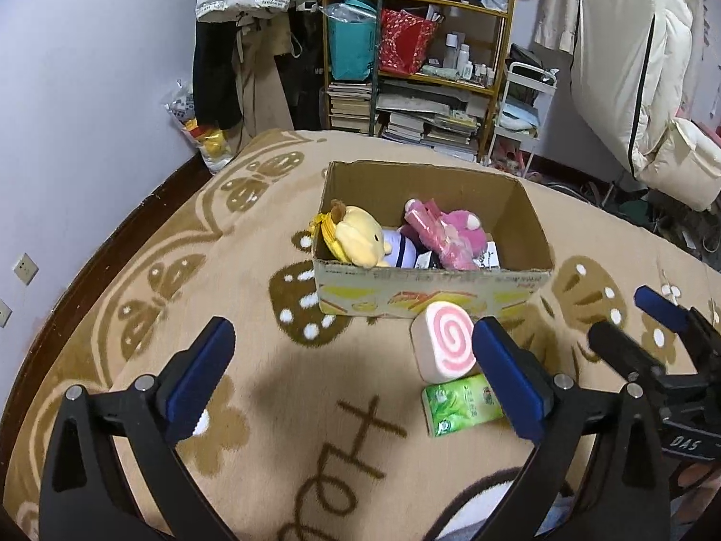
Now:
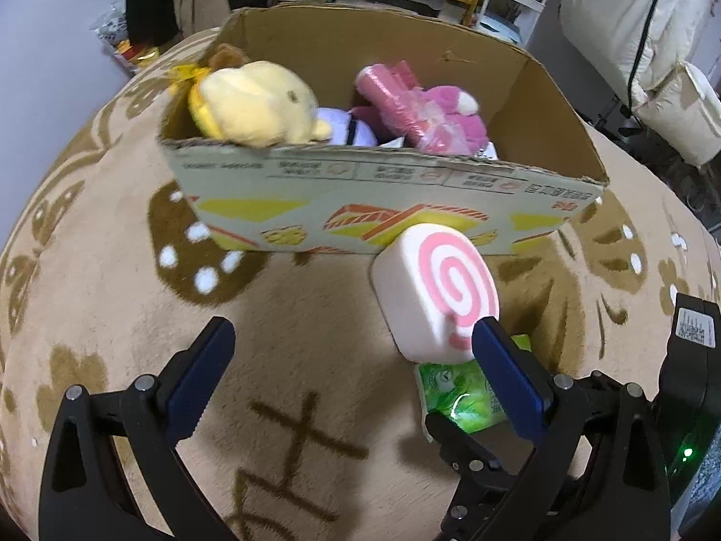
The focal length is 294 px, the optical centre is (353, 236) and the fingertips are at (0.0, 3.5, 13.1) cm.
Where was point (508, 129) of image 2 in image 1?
[504, 232]
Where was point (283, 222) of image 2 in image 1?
[365, 299]
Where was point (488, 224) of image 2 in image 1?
[479, 299]
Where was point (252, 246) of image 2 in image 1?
[343, 312]
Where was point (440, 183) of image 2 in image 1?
[448, 281]
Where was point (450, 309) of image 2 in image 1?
[449, 351]
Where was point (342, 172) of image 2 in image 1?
[400, 278]
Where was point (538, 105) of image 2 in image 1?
[521, 218]
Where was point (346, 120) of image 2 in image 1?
[399, 239]
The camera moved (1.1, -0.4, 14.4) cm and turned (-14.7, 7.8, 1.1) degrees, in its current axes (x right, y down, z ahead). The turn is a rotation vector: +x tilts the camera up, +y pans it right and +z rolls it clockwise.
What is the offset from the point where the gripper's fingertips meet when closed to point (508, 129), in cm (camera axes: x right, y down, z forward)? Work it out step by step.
Same point in image 1: (504, 232)
Lens distortion: too large to triangulate
Estimated depth ≈ 23.4 cm
Right of the camera ≈ 14.5 cm
Down from the camera ≈ -10.0 cm
From the fingertips = (right, down, depth) - fingertips = (14.5, -10.0, 23.4) - (0.0, 3.5, 13.1) = (14.5, -13.5, 10.3) cm
Between the fingers? no
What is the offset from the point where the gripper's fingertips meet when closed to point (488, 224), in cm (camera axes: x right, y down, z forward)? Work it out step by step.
Same point in image 1: (479, 299)
Lens distortion: too large to triangulate
Estimated depth ≈ 16.4 cm
Right of the camera ≈ 8.1 cm
Down from the camera ≈ -0.7 cm
From the fingertips = (right, down, depth) - fingertips = (8.1, -0.7, 16.4) - (0.0, 3.5, 13.1) = (8.1, -4.2, 3.3) cm
Between the fingers? no
